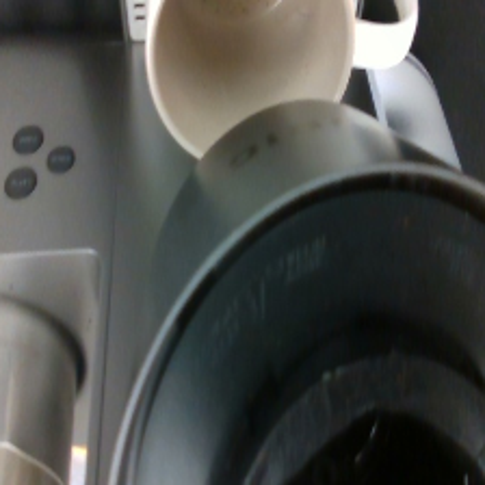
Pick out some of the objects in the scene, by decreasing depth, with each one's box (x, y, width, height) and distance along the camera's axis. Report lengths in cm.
white mug: [145, 0, 273, 158]; 30.1 cm
gray device with buttons: [0, 39, 396, 446]; 28.7 cm
metal cylinder: [0, 299, 76, 186]; 28.0 cm

